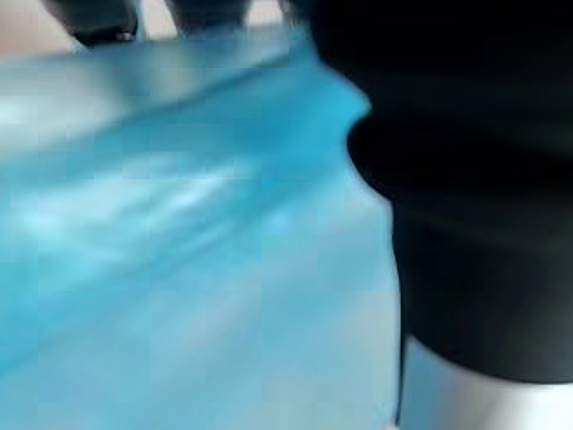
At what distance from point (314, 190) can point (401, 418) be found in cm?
7.8

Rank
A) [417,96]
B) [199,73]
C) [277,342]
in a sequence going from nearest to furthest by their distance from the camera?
[417,96] → [199,73] → [277,342]

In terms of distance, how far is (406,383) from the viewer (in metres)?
0.078

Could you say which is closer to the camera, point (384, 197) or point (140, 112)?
point (384, 197)

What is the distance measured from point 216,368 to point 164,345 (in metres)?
0.018

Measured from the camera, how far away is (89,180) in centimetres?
13.8

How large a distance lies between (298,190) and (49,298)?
0.246 ft

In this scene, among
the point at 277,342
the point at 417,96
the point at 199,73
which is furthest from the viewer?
the point at 277,342

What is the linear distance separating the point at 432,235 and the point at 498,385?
2.3cm

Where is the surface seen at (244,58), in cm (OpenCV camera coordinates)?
(-0.9, -3.3, 11.8)

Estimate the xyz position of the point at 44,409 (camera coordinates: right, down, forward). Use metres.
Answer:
(-0.068, 0.055, 0.142)

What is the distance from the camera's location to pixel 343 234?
0.518 ft

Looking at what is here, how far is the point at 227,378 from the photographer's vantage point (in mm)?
161

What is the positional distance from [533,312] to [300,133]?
8.3cm

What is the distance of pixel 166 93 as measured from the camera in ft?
0.402

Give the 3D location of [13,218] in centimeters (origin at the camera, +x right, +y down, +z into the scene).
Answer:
(-7.2, 0.1, 13.8)

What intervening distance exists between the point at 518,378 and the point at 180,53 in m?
0.092

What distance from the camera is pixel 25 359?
0.468 feet

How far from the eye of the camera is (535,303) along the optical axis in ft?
0.196

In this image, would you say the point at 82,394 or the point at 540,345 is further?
the point at 82,394

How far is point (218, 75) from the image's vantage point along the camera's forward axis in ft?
0.382

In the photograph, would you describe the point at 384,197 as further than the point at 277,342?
No

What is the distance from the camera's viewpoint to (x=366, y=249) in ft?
0.533
